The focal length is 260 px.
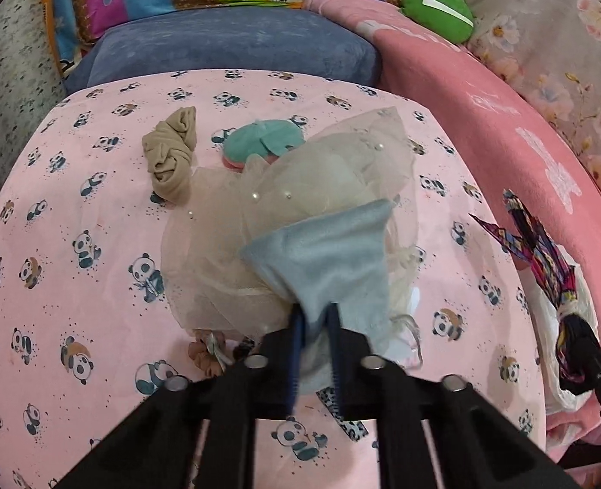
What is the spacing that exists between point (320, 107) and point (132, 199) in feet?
0.810

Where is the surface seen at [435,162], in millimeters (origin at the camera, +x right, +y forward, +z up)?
(179, 307, 109)

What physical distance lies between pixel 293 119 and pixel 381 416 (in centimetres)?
29.8

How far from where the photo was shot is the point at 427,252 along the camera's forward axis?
0.231m

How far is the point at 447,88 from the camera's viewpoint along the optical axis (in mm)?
428

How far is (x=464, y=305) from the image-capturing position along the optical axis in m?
0.211

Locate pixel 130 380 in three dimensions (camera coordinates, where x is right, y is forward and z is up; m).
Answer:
(-0.118, 0.136, -0.093)

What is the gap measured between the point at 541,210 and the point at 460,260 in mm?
297

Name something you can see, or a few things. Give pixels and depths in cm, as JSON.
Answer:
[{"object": "grey cloth", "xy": [326, 260], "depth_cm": 11.7}]

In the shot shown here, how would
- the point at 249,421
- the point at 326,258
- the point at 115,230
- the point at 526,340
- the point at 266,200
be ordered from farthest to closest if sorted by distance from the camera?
1. the point at 526,340
2. the point at 115,230
3. the point at 266,200
4. the point at 326,258
5. the point at 249,421

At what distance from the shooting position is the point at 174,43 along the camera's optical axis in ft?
1.190

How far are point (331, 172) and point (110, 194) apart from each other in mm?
201

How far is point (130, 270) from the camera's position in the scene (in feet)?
0.562

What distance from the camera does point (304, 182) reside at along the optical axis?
0.464ft

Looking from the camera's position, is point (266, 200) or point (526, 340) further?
point (526, 340)

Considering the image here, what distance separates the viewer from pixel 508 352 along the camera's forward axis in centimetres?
19.3

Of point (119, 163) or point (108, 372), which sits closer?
point (108, 372)

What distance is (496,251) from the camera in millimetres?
255
